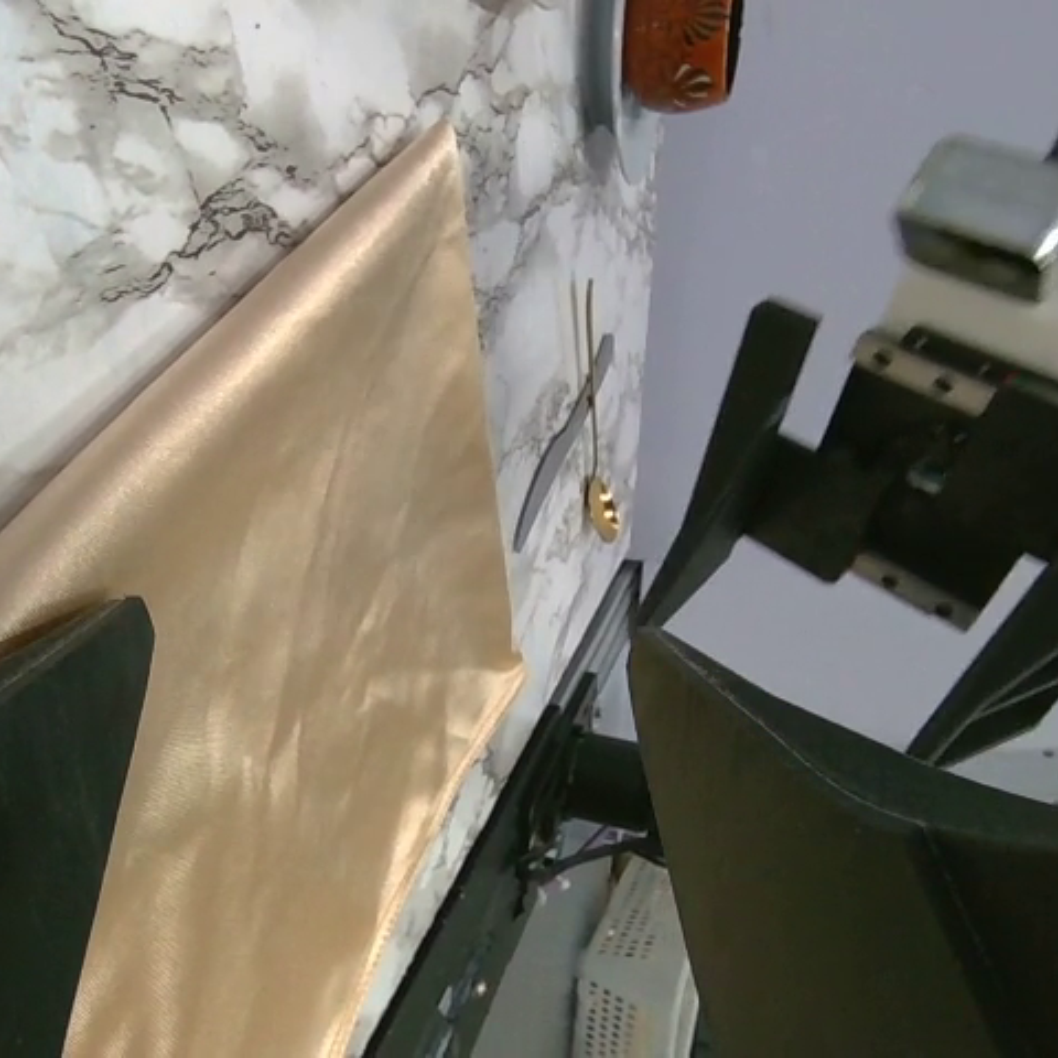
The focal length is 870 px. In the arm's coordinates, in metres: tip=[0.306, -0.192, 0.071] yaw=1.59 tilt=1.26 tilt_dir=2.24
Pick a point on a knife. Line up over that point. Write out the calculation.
Knife: at (560, 446)
Spot straight below the gripper: (129, 608)
Error right in the image ≈ 0.360 m
Error up in the image ≈ -0.019 m (as if seen from straight overhead; perspective puts the point's pixel above the landing spot)
Image right, in the arm's axes = (cos(yaw), sin(yaw)) = (cos(1.59), sin(1.59)) = (-0.019, 1.000)
Image up, in the arm's axes = (-sin(yaw), cos(yaw)) = (-1.000, -0.019)
Move = error right · image right + error up · image up = 0.360 · (-0.019, 1.000) + (-0.019) · (-1.000, -0.019) = (0.012, 0.360) m
Target = tip + move = (0.306, -0.192) + (0.012, 0.360) = (0.318, 0.168) m
Length of the move = √(0.012² + 0.360²) = 0.360 m
Already lined up (within 0.02 m)? 0.360 ≥ 0.02, so no
